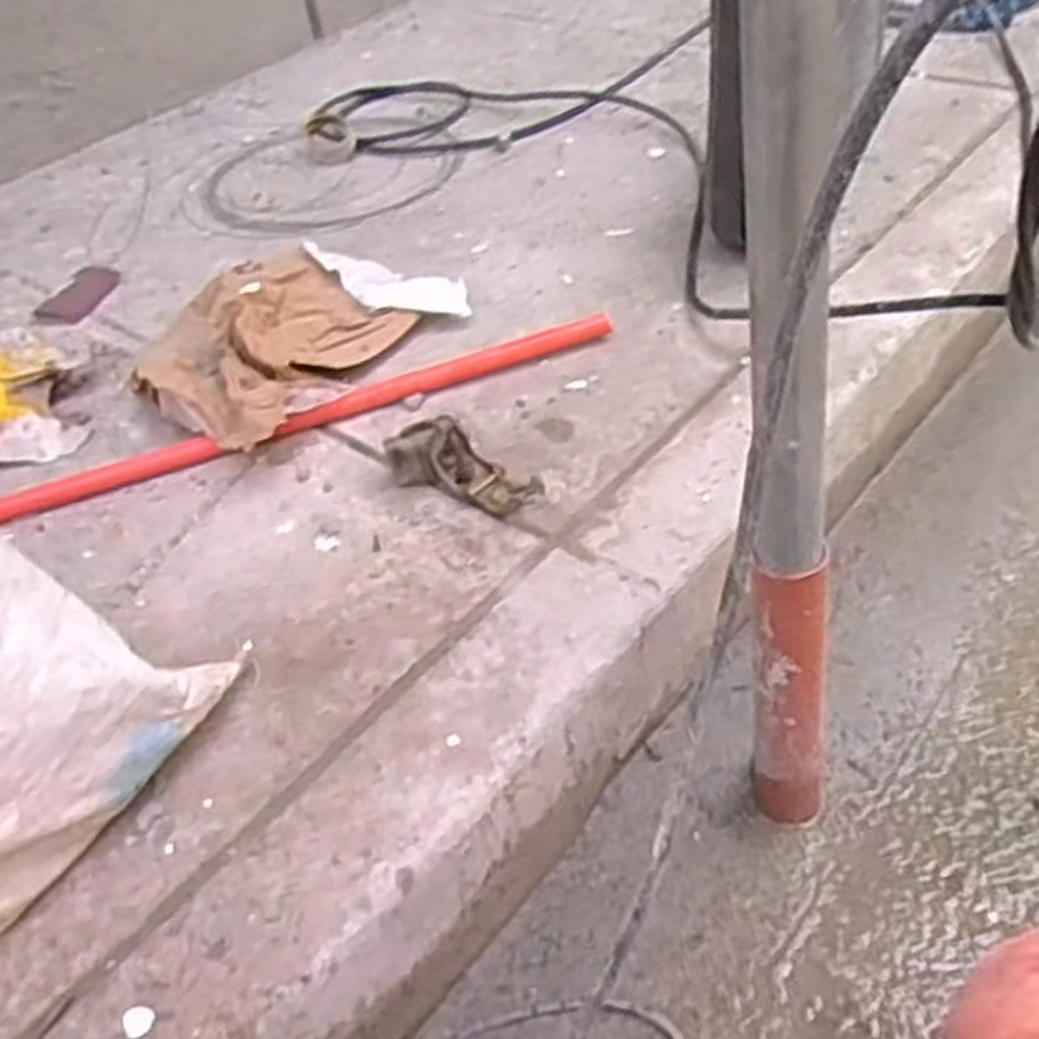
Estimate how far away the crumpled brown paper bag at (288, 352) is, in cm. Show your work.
Endpoints: (192, 433), (444, 277)
Real span ~ 34.9 cm
Span in the image = sqrt((444 - 192)**2 + (433 - 277)**2) = 296 px
Focal length ~ 1030 px
Distance from the camera = focal length * real span / span in the image = 1030 * 34.9 / 296 = 121.4 cm
